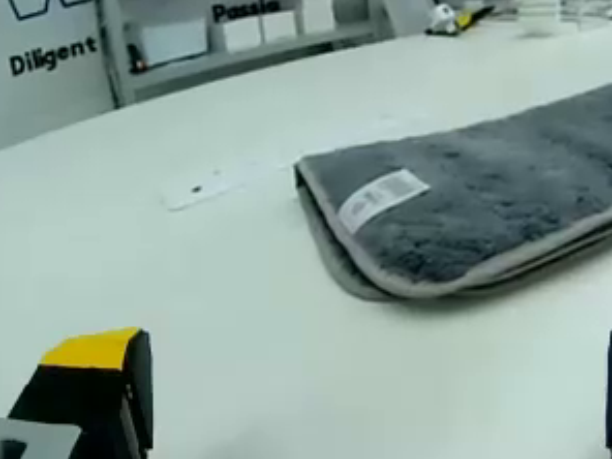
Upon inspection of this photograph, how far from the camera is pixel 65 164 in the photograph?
0.536 m

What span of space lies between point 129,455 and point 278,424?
8.6 cm

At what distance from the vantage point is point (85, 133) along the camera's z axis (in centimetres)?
69.6

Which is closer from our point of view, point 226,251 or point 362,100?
point 226,251

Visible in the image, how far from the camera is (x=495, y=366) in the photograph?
0.155 metres

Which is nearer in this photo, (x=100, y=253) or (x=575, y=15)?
(x=100, y=253)

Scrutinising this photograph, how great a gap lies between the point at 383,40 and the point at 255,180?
217.9 centimetres

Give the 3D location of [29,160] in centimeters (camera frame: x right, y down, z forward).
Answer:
(-45.0, -8.5, 60.3)

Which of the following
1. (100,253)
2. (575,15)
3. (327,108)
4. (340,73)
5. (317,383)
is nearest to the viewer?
(317,383)

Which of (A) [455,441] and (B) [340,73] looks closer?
(A) [455,441]

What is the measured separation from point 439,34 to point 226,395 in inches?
46.24

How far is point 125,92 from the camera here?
67.74 inches

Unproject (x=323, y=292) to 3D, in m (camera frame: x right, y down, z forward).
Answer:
(0.008, 0.032, 0.221)

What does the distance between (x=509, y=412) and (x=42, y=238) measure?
0.360 metres

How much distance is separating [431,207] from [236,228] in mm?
136

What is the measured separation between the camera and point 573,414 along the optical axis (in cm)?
12.4

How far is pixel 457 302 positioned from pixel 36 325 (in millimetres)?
236

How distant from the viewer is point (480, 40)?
36.21 inches

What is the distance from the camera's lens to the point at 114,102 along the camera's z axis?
2.235 metres

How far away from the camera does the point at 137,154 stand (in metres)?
0.508

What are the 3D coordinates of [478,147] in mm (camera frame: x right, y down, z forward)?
(109, -50, 259)

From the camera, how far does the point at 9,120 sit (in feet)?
6.366

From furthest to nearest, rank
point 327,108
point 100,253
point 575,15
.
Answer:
1. point 575,15
2. point 327,108
3. point 100,253
